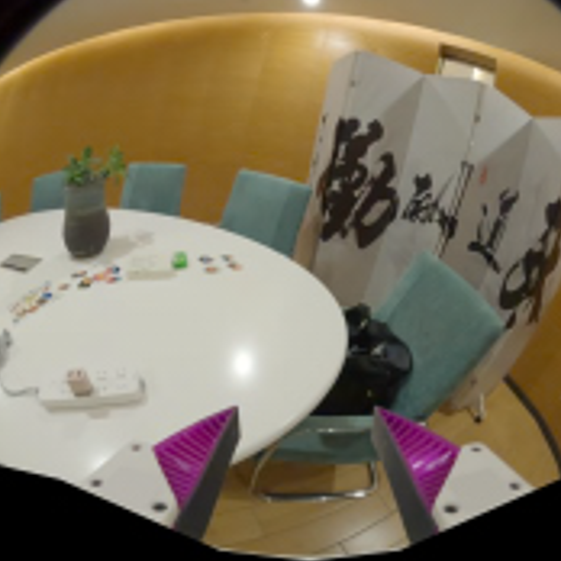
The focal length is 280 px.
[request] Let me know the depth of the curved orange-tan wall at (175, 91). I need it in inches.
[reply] about 90.1 inches
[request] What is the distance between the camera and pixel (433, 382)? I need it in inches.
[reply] about 26.0 inches
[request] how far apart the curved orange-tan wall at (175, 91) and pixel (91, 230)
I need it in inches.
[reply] about 94.4 inches
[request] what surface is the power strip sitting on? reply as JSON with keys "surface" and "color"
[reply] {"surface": "table", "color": "white"}
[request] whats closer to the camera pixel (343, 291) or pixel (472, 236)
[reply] pixel (472, 236)
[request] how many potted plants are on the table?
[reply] There is one potted plant on the table.
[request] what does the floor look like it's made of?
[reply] It looks like beige tile.
